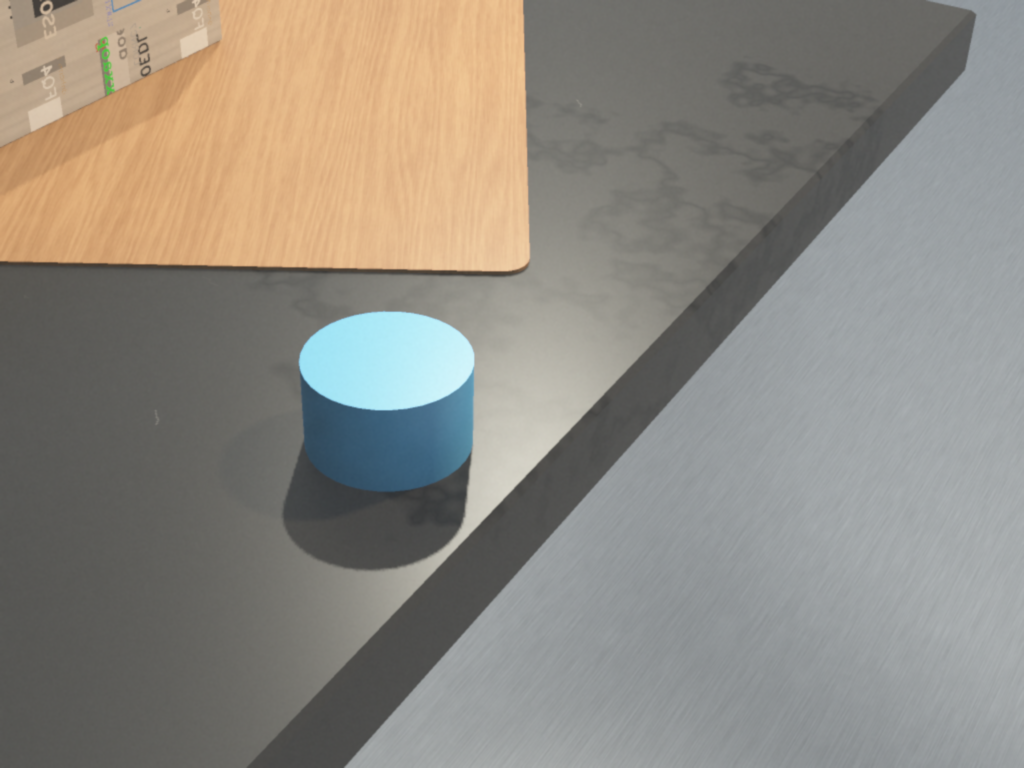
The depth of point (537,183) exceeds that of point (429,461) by 134 millimeters.
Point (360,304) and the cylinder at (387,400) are 86 millimeters apart.
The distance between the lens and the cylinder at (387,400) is 371 millimeters.
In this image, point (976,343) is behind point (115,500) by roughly 1406 millimeters.
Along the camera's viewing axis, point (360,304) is 451 millimeters out.
